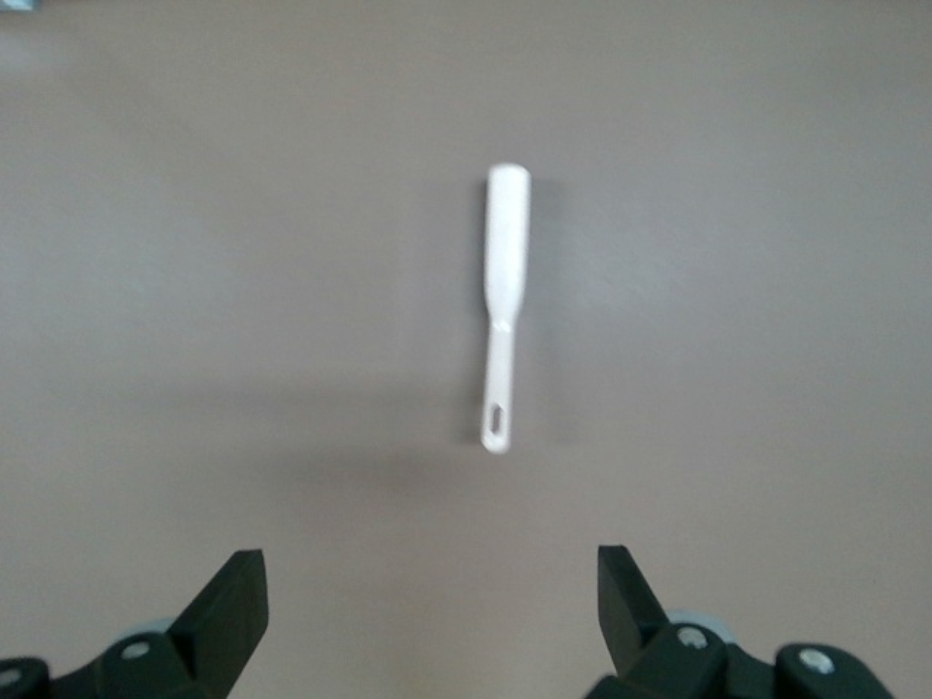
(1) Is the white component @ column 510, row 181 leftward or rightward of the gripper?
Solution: right
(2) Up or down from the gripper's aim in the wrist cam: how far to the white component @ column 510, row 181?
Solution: up: 17.9 cm
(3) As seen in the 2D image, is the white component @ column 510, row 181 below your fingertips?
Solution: no
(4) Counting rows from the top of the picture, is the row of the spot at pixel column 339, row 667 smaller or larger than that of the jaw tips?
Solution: larger
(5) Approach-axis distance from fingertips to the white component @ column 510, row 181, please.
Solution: 40.0 cm
